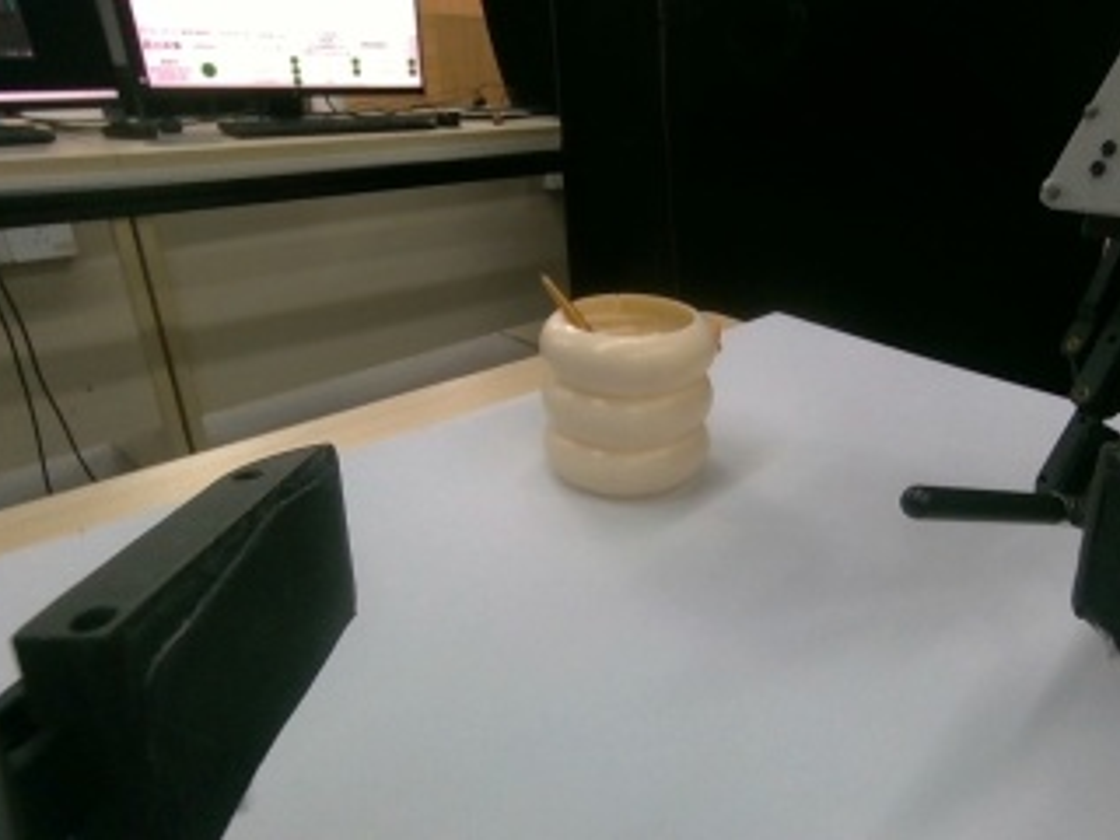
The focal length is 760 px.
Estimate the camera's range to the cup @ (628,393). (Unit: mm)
approximately 417 millimeters
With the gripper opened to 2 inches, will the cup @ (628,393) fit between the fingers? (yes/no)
no
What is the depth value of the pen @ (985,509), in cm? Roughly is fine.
approximately 26 centimeters
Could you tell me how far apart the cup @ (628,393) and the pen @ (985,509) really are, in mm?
approximately 203 millimeters
